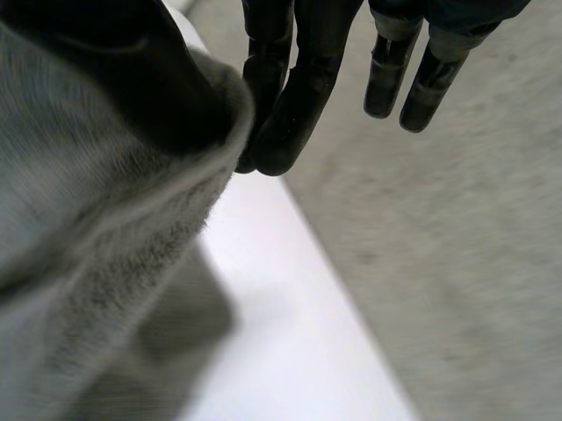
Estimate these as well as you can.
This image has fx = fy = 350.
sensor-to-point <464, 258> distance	21.0 in.
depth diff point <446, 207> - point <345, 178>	-3.9 in.
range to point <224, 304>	16.5 in.
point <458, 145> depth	21.3 in.
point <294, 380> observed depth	17.1 in.
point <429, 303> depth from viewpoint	22.0 in.
